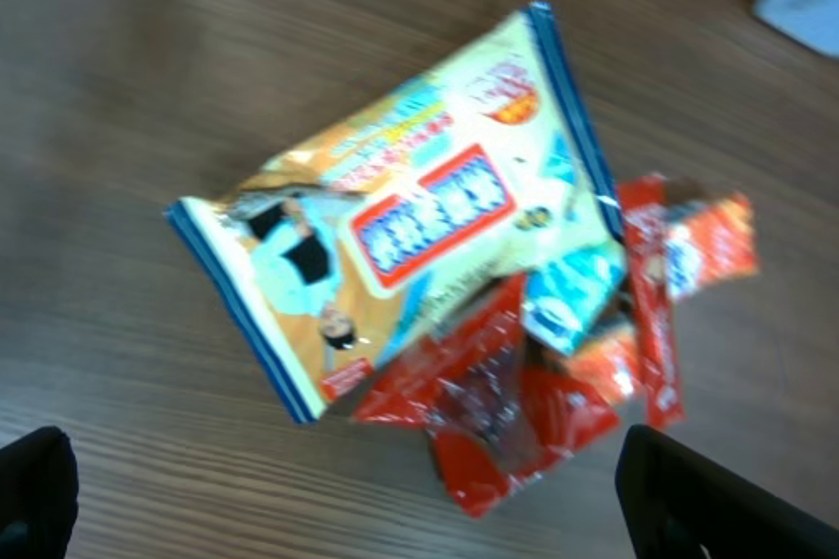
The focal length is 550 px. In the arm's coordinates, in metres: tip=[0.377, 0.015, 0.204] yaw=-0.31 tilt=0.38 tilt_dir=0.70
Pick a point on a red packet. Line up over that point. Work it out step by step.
Red packet: at (642, 194)
Going straight down, the gripper lands at: (271, 284)
Offset right in the image ≈ 0.208 m
Offset up in the image ≈ 0.046 m
Image right, in the arm's axes = (cos(yaw), sin(yaw)) = (cos(-0.31), sin(-0.31)) = (0.952, -0.305)
Image up, in the arm's axes = (-sin(yaw), cos(yaw)) = (0.305, 0.952)
Move = offset right × image right + offset up × image up = 0.208 × (0.952, -0.305) + 0.046 × (0.305, 0.952) = (0.212, -0.020) m
New position = tip + move = (0.377, 0.015) + (0.212, -0.020) = (0.589, -0.005) m
Length of the move = √(0.212² + (-0.020)²) = 0.213 m
Lined up before the move (within 0.02 m)? 0.213 ≥ 0.02, so no
